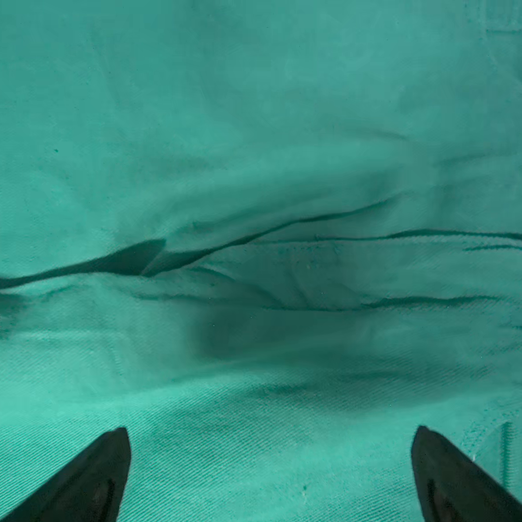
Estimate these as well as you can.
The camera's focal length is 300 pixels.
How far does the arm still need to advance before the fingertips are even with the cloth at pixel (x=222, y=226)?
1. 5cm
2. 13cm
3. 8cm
3
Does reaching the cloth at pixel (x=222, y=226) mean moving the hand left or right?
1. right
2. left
2
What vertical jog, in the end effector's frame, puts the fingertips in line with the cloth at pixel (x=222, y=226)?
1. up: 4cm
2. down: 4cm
1
